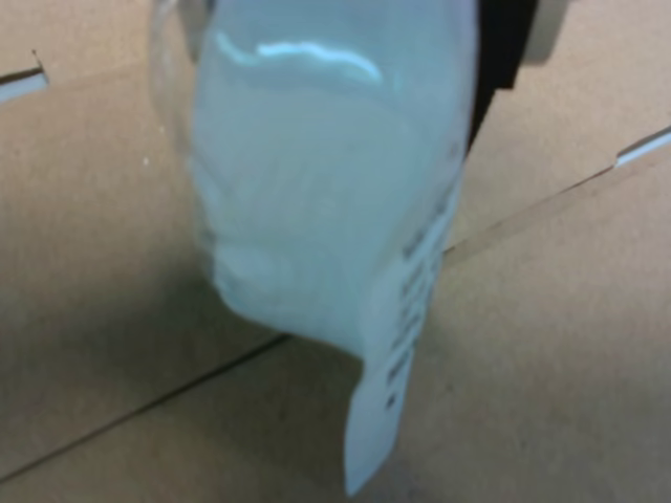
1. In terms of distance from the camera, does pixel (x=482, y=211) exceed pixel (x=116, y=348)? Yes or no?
yes
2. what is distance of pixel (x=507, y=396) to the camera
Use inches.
4.0 inches
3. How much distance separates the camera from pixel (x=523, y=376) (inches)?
4.1 inches
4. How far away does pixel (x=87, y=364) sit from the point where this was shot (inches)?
3.9 inches
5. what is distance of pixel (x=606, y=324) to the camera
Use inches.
4.4 inches
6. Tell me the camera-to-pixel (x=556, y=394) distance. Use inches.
4.0 inches
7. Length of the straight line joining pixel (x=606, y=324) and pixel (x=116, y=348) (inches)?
3.2 inches
